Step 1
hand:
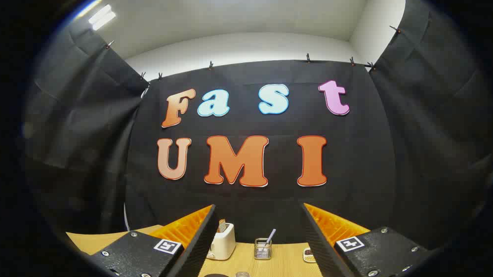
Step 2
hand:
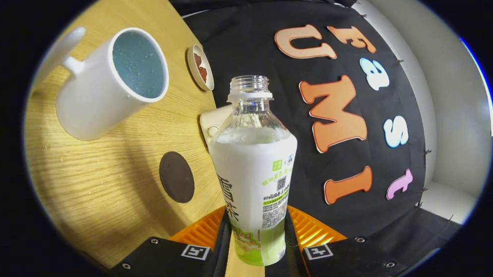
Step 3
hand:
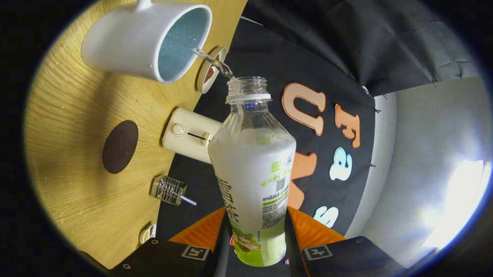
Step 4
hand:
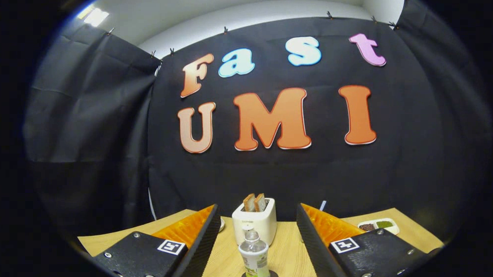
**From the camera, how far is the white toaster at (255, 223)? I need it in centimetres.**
36.1 centimeters

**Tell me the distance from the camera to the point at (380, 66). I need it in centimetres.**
46.4 centimeters

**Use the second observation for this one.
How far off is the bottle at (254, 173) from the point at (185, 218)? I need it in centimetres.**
21.2 centimeters

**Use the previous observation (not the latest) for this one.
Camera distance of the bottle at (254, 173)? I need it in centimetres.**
8.4 centimeters

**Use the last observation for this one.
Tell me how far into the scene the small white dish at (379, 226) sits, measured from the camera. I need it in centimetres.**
29.0 centimeters

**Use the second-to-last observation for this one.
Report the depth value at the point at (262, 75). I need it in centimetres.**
66.4 centimeters

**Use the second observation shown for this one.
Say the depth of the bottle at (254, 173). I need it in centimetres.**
8.5 centimeters

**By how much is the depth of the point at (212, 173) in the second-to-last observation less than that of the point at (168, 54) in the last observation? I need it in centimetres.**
50.4 centimeters

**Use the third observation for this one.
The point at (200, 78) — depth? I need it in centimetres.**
43.8 centimeters

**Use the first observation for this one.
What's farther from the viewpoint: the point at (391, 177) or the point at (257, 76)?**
The point at (257, 76)

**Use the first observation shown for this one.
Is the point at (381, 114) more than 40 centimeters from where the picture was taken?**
Yep

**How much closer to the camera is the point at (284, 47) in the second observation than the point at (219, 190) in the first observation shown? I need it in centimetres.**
13.6 centimeters

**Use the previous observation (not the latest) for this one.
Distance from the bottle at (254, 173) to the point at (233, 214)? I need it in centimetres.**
4.9 centimeters

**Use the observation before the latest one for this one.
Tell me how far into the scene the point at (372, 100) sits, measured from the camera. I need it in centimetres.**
97.3 centimeters

